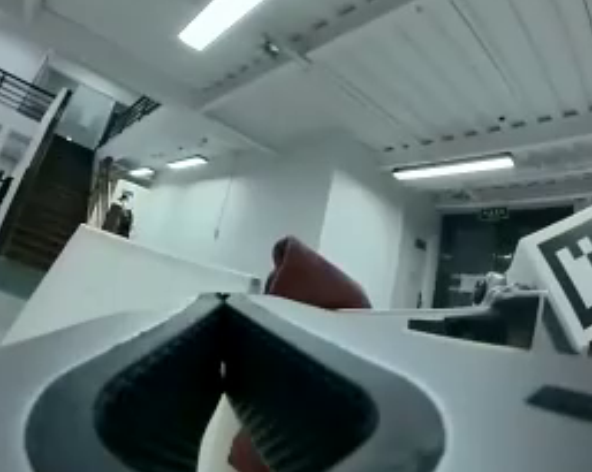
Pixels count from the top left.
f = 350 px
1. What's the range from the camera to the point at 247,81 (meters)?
2.741m
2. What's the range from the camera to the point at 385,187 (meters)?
4.115m
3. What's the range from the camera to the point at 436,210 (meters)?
4.950m
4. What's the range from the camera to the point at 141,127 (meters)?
4.382m
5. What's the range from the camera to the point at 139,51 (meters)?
2.772m
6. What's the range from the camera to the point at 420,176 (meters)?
3.324m
